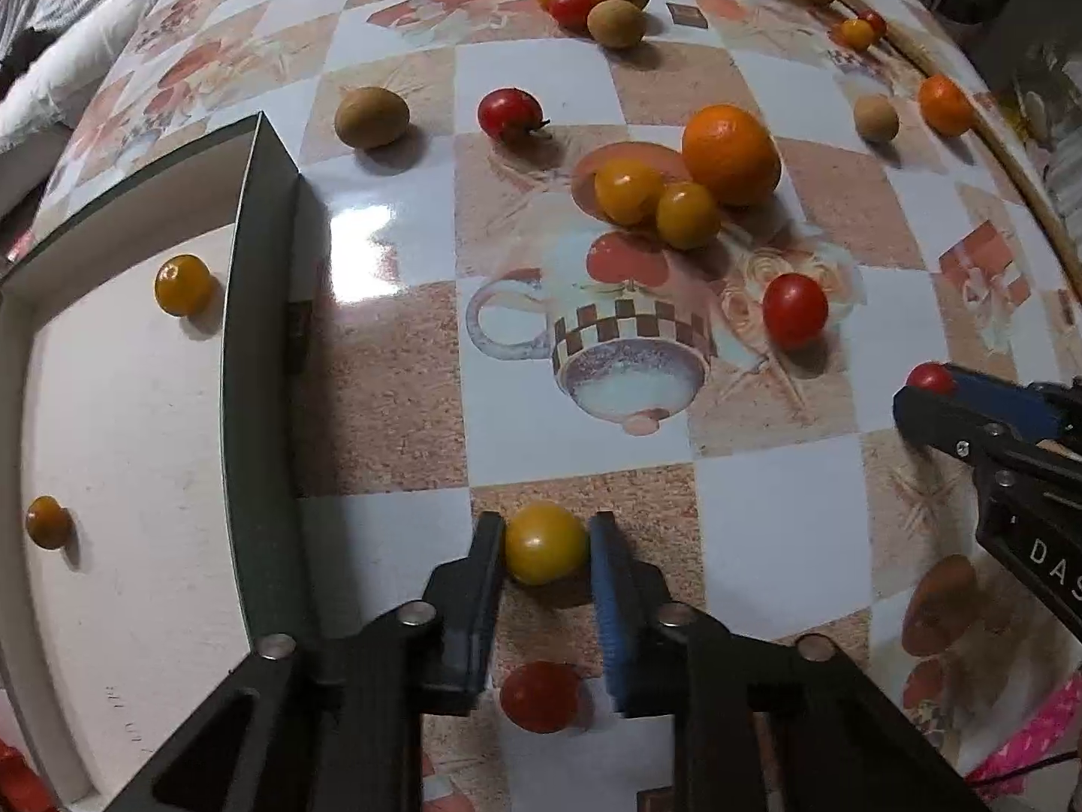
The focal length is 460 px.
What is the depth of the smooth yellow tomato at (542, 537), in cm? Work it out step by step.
Real size ≈ 2.1 cm
Edges: (531, 503), (557, 580)
Size in pixels = √((557 - 531)² + (580 - 503)²) = 81 px
Depth = focal length × real size / size in pixels = 460 × 2.1 / 81 = 11.9 cm
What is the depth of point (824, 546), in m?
0.129
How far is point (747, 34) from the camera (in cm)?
17.2
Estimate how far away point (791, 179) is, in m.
0.153
